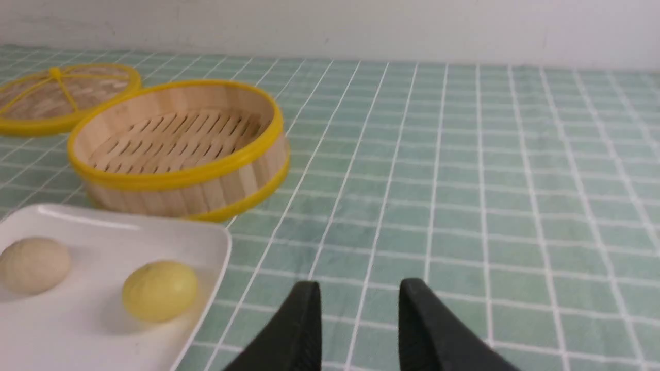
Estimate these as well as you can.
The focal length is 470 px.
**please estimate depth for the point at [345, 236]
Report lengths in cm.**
45 cm.

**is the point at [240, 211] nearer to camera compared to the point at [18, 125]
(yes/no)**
Yes.

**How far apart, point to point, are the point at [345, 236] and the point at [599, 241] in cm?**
23 cm.

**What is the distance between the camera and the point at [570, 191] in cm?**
49 cm.

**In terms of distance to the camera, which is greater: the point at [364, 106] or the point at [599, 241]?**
The point at [364, 106].

